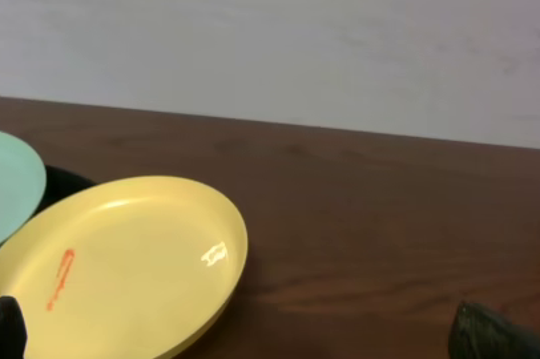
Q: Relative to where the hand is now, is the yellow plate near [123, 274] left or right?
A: left
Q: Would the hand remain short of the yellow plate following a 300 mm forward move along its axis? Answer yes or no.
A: no
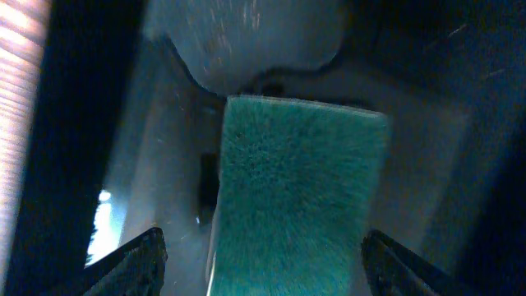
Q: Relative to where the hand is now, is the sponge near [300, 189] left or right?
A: right
